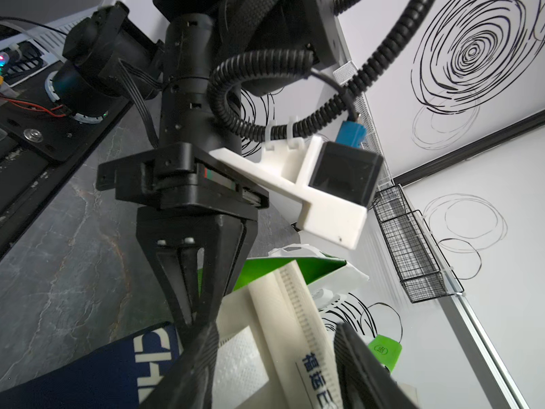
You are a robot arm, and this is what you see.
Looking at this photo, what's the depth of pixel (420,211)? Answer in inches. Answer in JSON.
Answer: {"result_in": 30.9}
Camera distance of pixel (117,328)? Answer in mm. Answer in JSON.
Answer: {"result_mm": 276}
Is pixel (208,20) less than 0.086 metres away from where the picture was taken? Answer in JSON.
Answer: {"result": false}
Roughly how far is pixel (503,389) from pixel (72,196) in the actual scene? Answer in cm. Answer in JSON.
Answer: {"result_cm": 82.4}
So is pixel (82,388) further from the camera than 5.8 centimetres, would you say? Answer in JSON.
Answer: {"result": true}
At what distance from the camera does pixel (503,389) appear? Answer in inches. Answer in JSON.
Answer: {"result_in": 18.1}
